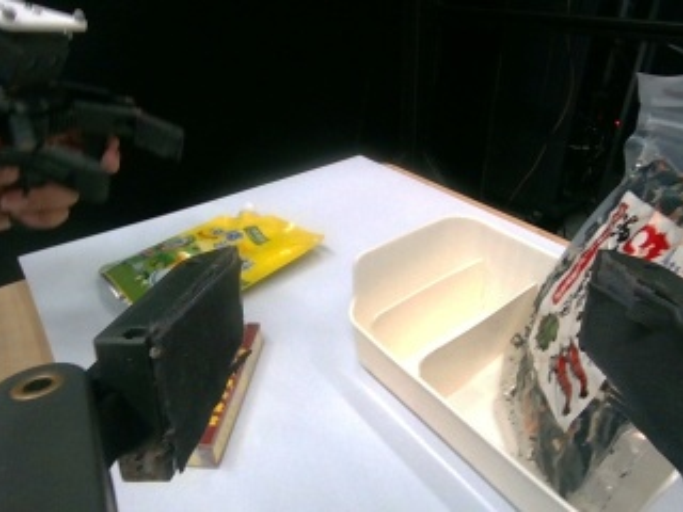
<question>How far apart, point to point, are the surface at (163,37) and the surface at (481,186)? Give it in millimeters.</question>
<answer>The segment joining the surface at (163,37) and the surface at (481,186) has a length of 1172 millimeters.</answer>
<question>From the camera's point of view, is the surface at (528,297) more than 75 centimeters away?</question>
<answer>No</answer>
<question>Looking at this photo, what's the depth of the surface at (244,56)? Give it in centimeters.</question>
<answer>In this image, the depth of the surface at (244,56) is roughly 127.7 centimeters.</answer>
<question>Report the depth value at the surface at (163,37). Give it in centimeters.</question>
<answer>The distance from the camera to the surface at (163,37) is 113.9 centimeters.</answer>
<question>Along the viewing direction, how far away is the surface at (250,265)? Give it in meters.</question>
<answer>The surface at (250,265) has a depth from the camera of 0.490 meters.</answer>
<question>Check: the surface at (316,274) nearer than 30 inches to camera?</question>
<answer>Yes</answer>
